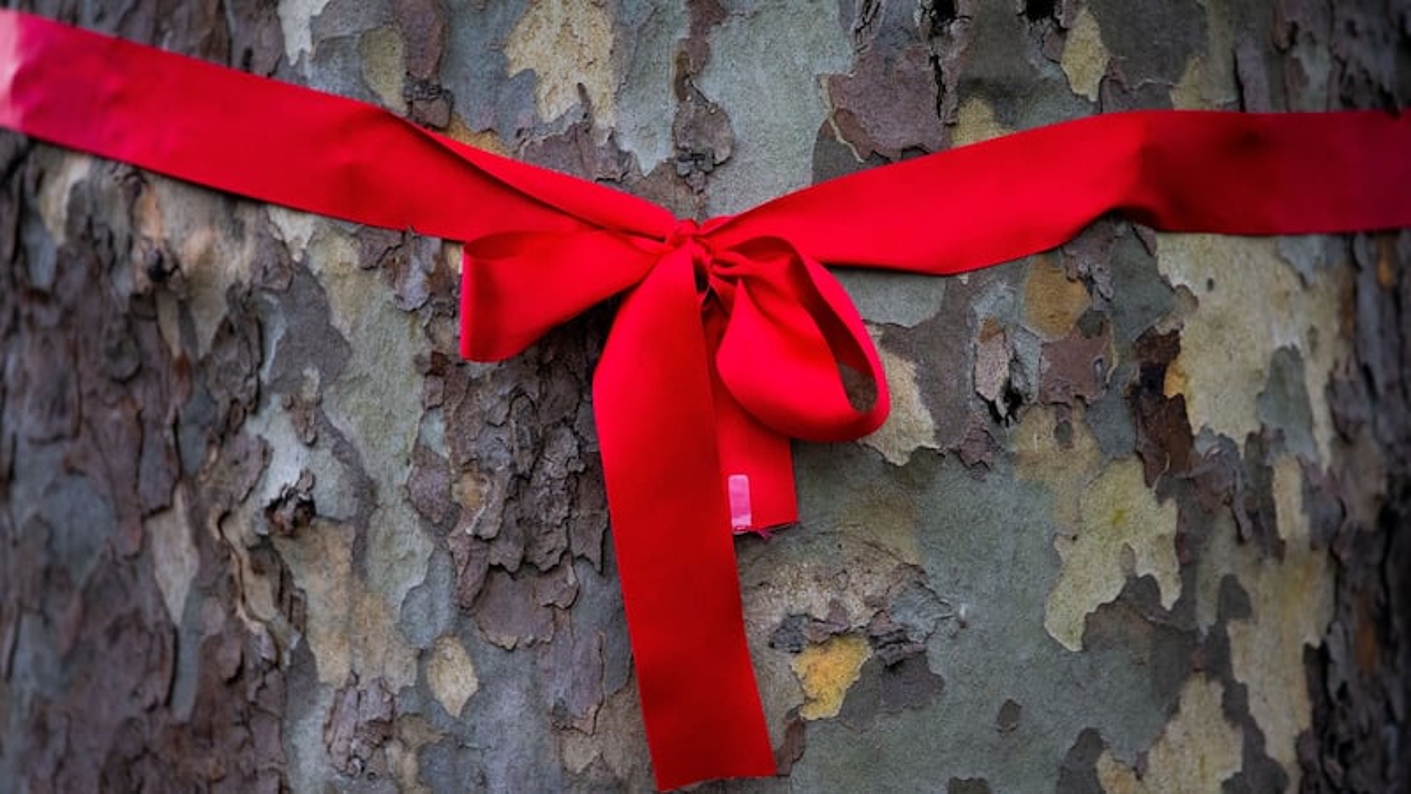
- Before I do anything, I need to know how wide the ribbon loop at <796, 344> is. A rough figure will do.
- around 2 inches
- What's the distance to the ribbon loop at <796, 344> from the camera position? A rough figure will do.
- around 24 inches
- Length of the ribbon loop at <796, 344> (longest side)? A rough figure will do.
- around 3 inches
